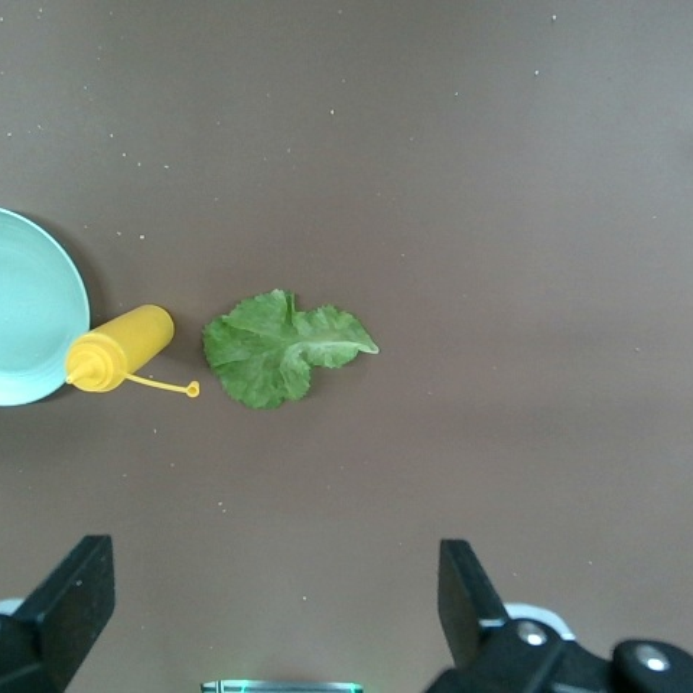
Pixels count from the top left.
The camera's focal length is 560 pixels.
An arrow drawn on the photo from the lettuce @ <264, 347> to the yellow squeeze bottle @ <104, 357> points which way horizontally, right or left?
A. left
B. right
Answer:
A
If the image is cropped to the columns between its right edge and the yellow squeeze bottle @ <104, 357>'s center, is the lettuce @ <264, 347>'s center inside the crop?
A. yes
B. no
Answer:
A
